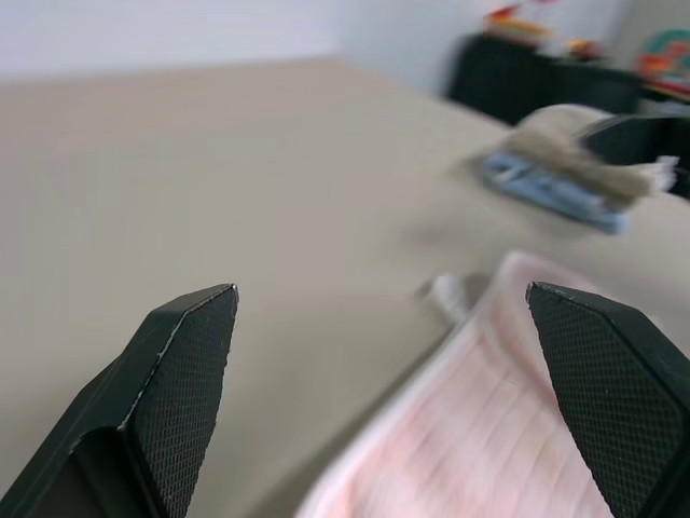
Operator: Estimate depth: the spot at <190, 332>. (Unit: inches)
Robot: 3.0 in.
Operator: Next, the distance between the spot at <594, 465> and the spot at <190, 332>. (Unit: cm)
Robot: 7.6 cm.
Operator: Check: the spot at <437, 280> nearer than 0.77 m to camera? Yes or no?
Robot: Yes.
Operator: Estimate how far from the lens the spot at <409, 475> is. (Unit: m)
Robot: 0.191 m.
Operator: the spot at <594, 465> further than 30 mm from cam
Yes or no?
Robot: Yes.
